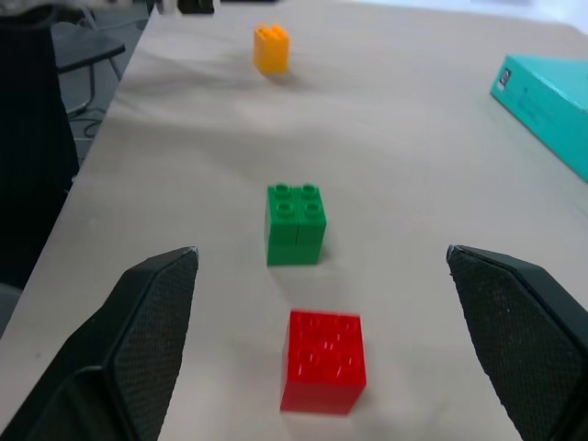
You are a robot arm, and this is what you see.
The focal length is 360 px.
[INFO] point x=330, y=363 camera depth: 13.9 cm
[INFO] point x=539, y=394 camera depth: 6.6 cm
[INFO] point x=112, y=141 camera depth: 28.1 cm
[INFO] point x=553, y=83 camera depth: 34.8 cm
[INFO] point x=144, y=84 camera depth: 34.8 cm
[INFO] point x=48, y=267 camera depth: 19.6 cm
